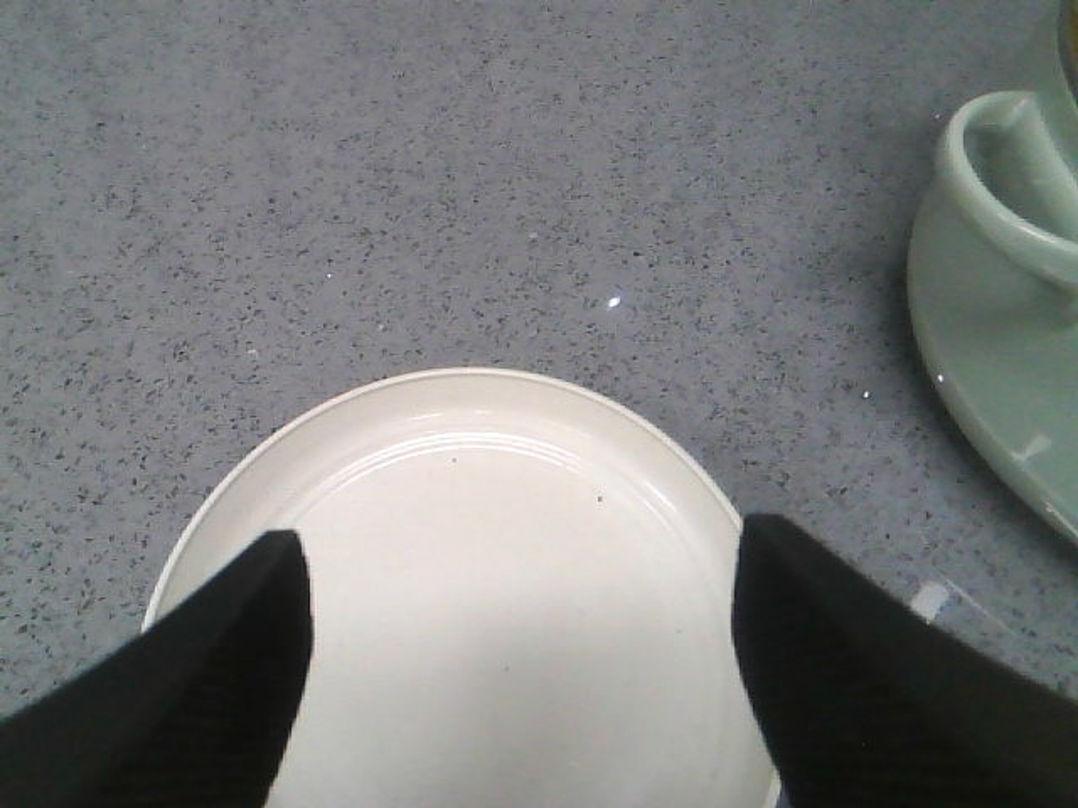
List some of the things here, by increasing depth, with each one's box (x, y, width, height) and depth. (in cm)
1. light green cup: [908, 0, 170, 539]; 26.6 cm
2. light green saucer: [908, 189, 170, 350]; 27.1 cm
3. white plate: [145, 369, 631, 439]; 28.8 cm

